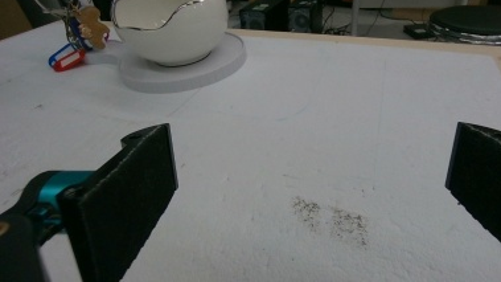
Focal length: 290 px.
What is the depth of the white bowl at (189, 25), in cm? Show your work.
Real span: about 12.3 cm
Edges: (120, 34), (224, 0)
Span in the image = sqrt((224 - 120)^2 + (34 - 0)^2) = 109 px
Distance from the camera = focal length * real span / span in the image = 290 * 12.3 / 109 = 32.7 cm
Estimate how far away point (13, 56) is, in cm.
46.0
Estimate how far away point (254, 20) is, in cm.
165.2
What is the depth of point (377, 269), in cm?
16.0
